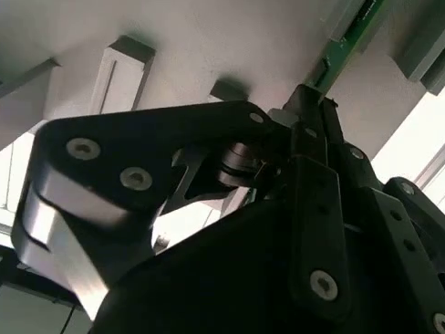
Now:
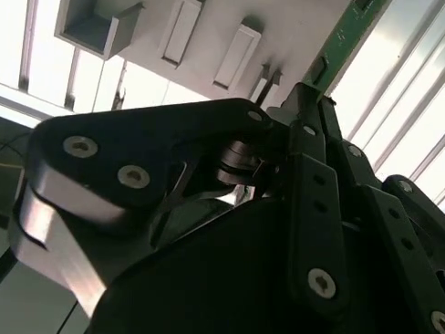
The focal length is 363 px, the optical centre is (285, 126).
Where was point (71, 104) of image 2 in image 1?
out of view
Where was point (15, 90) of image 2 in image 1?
out of view
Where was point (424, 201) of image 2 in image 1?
on the gripper
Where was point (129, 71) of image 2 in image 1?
hidden
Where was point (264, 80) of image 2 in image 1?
hidden
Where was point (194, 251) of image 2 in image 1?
on the gripper
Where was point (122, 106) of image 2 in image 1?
hidden
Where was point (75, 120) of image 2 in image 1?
on the gripper
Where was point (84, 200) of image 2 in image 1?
on the gripper
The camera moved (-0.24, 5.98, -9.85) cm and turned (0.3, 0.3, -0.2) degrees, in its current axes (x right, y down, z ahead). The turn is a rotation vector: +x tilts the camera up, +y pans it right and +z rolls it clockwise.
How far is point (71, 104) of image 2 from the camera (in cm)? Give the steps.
Same point in image 1: out of view, so can't triangulate
Depth by eye ≈ 32.3 cm
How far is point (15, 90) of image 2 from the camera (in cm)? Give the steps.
Same point in image 1: out of view, so can't triangulate
Depth by eye ≈ 31.4 cm
